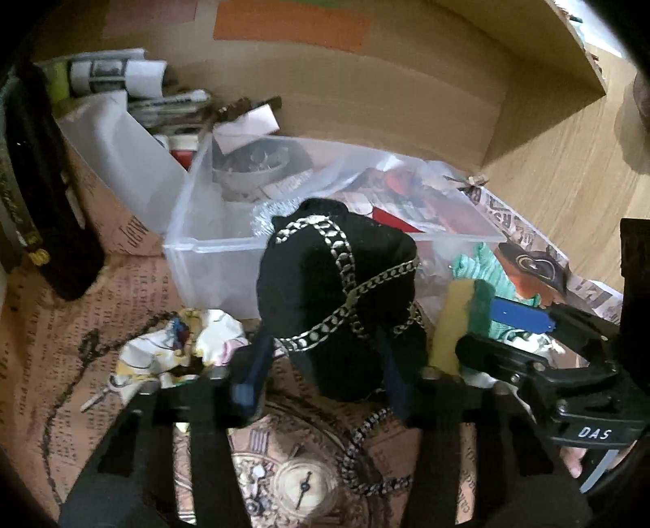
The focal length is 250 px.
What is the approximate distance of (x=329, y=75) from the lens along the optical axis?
270 millimetres

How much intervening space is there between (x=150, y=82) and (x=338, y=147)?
20.0 cm

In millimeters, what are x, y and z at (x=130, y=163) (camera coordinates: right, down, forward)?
(-170, -87, 155)

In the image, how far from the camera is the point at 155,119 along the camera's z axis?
0.159 m

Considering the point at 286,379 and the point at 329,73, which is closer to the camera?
the point at 286,379

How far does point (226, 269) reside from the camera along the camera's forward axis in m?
0.115

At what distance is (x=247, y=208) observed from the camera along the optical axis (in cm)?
24.7

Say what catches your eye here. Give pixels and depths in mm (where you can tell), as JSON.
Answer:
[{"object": "desk", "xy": [81, 365]}, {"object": "clear bin", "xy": [211, 260]}, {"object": "black pouch", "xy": [337, 292], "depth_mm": 94}]

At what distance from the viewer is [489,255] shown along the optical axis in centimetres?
16.5

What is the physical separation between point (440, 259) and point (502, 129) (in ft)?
1.358

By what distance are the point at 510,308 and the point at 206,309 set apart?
20.0cm

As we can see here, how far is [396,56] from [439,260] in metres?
0.312

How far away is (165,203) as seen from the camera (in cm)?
19.4

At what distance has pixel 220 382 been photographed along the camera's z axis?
6.7cm

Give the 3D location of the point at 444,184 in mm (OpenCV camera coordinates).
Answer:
(133, -87, 246)

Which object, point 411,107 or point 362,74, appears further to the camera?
point 411,107

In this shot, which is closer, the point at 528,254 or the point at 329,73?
the point at 329,73

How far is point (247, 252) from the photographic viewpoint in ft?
0.361
